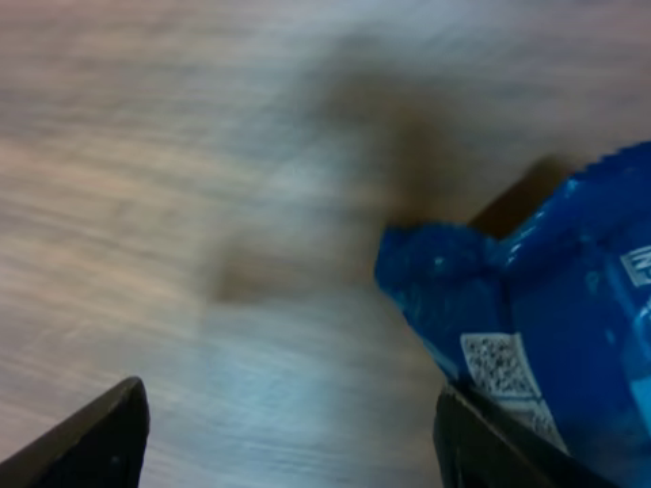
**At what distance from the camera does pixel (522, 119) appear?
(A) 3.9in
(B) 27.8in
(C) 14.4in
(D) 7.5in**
A

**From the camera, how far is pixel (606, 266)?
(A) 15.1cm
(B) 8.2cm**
B

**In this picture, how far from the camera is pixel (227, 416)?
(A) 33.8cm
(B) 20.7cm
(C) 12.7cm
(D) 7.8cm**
C

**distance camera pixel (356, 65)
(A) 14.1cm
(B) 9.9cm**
B

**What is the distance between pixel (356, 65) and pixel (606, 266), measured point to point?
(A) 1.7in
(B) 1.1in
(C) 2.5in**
C

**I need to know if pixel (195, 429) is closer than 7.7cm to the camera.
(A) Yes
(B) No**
B

